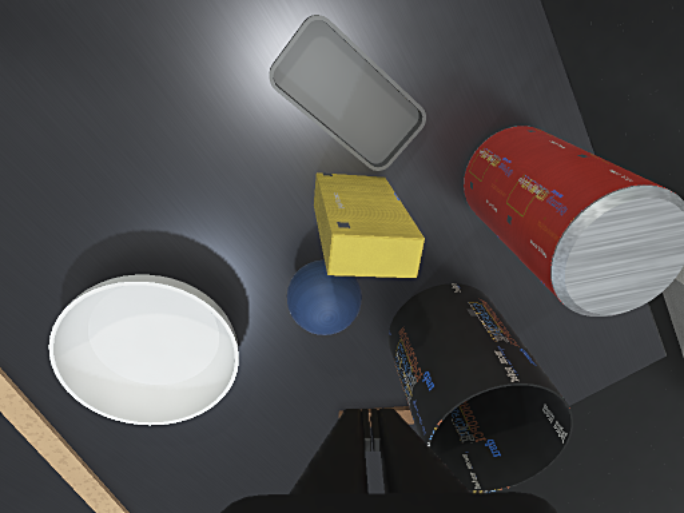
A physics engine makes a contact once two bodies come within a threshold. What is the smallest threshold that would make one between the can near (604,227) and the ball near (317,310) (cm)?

8.7

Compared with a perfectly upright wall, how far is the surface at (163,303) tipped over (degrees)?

90

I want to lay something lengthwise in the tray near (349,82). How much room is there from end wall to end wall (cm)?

8.5

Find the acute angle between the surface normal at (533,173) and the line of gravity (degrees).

90

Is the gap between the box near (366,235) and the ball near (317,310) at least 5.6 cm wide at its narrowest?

No

